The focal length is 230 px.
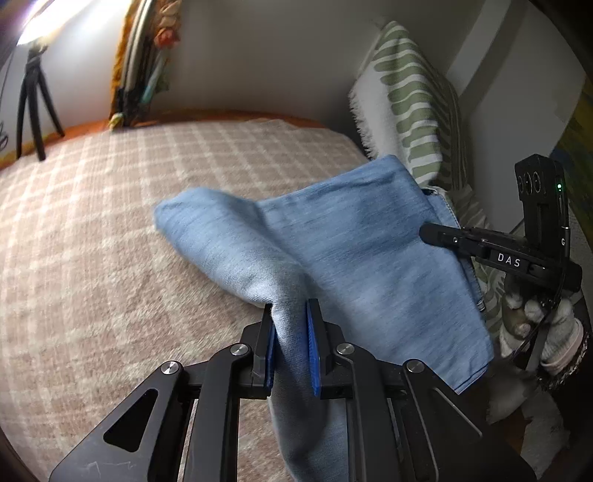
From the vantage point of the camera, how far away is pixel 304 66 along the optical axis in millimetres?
426

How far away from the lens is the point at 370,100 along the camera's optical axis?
47.4cm

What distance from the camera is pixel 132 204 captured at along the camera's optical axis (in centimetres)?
19.3

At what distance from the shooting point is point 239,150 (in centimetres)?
32.6

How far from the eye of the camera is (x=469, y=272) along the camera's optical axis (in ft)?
0.588

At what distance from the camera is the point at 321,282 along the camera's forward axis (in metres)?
0.180

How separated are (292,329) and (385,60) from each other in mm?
648

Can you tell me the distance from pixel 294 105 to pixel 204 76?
254mm

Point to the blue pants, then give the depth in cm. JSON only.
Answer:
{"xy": [356, 252], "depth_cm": 19.3}

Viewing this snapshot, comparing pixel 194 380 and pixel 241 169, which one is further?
pixel 241 169

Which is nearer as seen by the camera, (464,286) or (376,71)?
(464,286)

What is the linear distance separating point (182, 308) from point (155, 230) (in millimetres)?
83

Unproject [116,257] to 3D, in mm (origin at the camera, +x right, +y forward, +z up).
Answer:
(-153, 155, -10)

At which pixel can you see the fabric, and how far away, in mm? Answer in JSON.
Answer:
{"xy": [395, 247], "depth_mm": 196}

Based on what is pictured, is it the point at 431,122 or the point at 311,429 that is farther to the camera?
the point at 431,122

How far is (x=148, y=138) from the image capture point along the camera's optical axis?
271mm

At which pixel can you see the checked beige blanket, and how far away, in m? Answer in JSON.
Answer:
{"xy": [111, 230], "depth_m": 0.167}

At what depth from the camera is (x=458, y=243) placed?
0.163m

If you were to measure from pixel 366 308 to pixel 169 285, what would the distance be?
16.2cm

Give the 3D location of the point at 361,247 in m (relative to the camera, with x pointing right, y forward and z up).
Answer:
(0.060, 0.194, -0.002)
